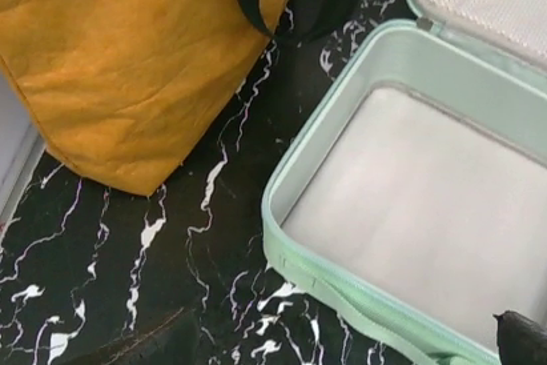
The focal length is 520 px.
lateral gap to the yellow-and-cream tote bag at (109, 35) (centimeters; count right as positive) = -14.4
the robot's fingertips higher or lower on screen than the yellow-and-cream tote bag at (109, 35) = lower
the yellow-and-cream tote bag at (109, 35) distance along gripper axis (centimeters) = 21.6
